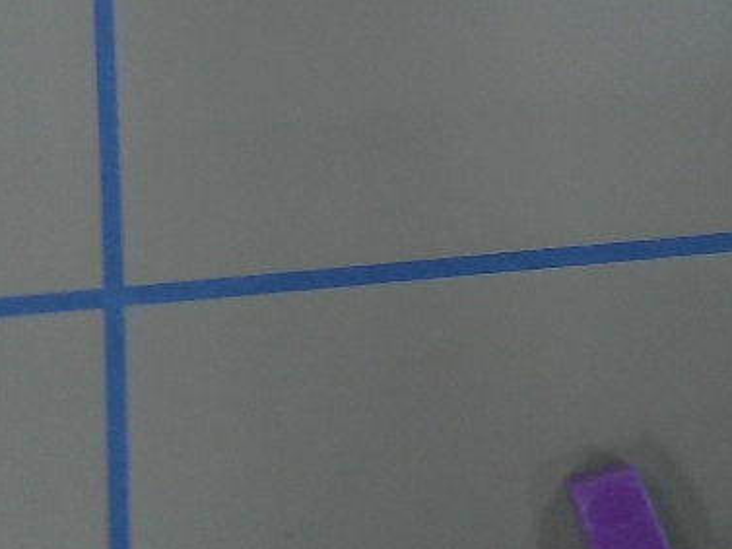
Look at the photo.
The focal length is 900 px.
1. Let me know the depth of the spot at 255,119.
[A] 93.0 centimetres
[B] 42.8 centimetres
[B] 42.8 centimetres
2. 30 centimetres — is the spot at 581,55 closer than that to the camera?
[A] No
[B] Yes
[A] No
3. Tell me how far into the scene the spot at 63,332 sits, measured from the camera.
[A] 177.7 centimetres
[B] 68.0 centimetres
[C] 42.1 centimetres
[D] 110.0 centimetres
[C] 42.1 centimetres
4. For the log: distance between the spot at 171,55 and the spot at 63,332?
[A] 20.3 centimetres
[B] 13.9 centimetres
[B] 13.9 centimetres
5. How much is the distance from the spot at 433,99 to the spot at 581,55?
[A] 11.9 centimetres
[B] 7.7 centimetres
[B] 7.7 centimetres
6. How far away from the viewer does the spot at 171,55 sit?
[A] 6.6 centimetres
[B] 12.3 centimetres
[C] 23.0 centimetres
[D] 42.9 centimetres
[D] 42.9 centimetres
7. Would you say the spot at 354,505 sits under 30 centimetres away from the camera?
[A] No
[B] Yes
[A] No
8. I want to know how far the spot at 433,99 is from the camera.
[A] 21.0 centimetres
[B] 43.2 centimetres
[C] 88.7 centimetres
[B] 43.2 centimetres
